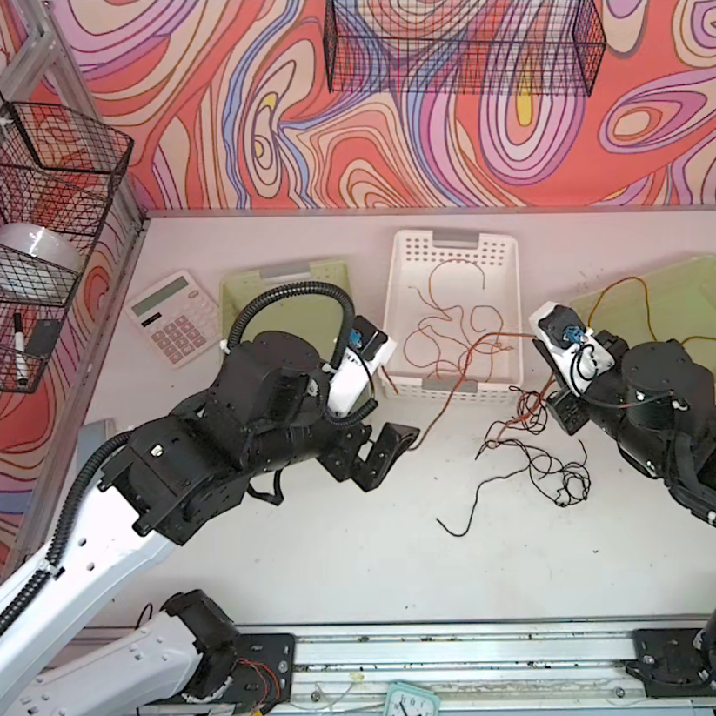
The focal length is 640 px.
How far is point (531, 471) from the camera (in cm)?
87.9
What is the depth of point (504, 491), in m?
0.885
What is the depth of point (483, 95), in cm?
110.8
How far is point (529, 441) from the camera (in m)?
0.908
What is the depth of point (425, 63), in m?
1.054
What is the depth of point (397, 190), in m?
1.254
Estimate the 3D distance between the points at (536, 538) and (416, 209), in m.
0.666
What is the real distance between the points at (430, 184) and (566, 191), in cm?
27.0
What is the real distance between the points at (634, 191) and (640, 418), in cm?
81.0
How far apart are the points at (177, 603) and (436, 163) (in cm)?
82.7
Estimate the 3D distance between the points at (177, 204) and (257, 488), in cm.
84.0
